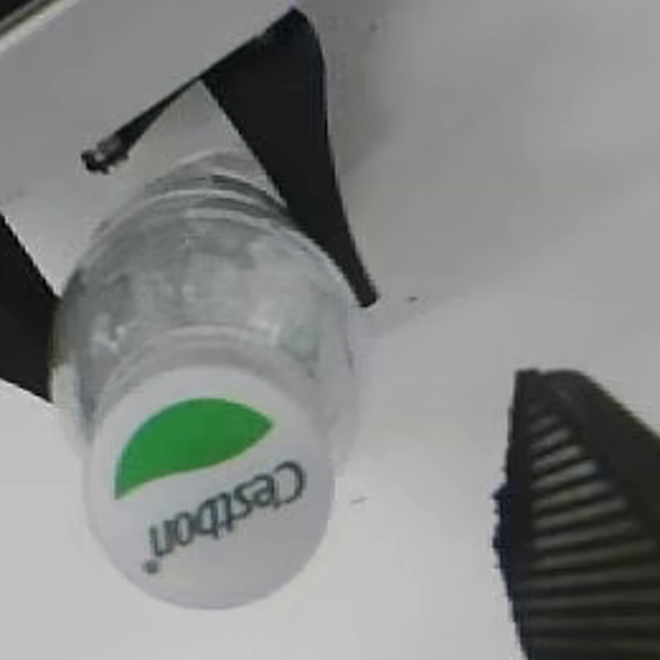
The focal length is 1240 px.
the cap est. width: 1.2 inches
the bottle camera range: 6.0 inches
